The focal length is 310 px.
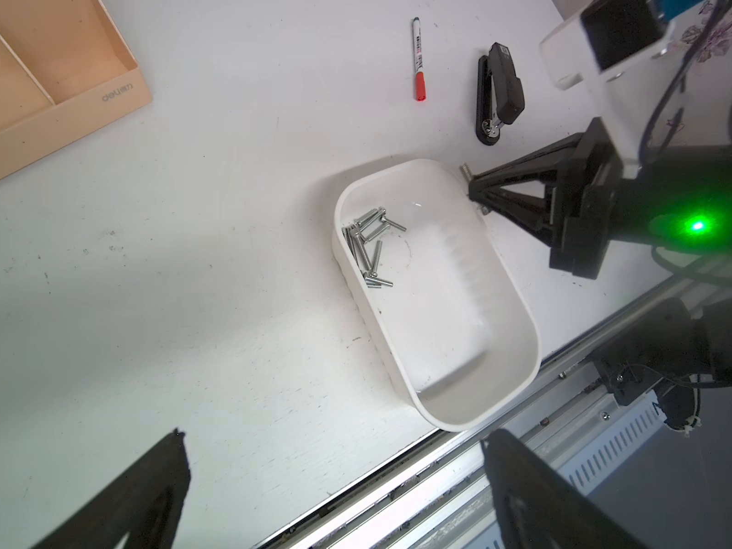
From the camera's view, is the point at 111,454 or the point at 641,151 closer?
the point at 641,151

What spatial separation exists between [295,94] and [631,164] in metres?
0.350

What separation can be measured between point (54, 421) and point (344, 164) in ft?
1.215

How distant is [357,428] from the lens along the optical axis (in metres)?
0.317

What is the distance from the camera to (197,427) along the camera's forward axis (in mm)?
272

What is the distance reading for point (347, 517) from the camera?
11.58 inches

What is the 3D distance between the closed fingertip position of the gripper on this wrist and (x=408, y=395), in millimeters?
204

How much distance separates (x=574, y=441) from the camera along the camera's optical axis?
1.286 ft

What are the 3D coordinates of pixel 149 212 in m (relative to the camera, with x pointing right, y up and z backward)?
(-0.225, 0.061, -0.300)

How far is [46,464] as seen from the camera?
23.2 centimetres

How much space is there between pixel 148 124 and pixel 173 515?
0.373 metres

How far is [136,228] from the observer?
29.2cm

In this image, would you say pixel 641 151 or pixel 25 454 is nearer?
pixel 641 151

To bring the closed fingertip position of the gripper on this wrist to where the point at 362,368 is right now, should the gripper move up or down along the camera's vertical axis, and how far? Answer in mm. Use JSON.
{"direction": "down", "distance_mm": 45}

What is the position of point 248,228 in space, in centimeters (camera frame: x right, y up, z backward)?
(-13.1, 4.8, -32.9)

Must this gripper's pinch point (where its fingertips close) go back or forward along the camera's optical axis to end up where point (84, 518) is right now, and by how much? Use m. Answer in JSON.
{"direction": "back", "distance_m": 0.037}

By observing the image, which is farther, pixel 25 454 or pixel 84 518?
pixel 25 454

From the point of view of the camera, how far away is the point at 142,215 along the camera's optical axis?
297 mm

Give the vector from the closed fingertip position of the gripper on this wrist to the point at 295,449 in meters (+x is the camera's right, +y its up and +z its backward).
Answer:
(-0.061, -0.109, -0.199)

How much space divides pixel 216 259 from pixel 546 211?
306 mm

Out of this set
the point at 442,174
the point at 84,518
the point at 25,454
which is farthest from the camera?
the point at 442,174

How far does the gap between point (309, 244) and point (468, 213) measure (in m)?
0.186

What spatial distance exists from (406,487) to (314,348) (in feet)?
0.526

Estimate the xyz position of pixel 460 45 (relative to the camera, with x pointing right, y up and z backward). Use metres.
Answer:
(0.149, 0.343, -0.504)

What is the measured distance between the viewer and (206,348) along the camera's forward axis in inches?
11.36

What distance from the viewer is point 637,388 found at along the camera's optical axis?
1.408ft

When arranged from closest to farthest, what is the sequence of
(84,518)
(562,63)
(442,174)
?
(84,518) < (562,63) < (442,174)
